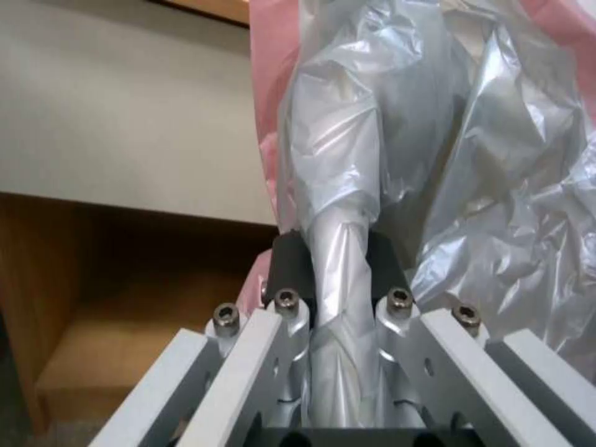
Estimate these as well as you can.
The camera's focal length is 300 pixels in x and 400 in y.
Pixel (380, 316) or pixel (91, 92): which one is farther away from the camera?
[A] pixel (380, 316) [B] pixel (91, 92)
[B]

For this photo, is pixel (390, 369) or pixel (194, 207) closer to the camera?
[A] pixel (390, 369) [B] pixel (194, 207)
[A]

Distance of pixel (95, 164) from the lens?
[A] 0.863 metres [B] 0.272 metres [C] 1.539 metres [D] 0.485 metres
[B]

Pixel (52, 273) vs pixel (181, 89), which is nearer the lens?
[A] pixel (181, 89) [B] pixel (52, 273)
[A]

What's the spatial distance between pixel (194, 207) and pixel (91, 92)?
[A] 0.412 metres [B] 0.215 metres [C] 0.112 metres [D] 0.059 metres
[C]

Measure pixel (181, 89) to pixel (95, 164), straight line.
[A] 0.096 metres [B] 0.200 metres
[A]

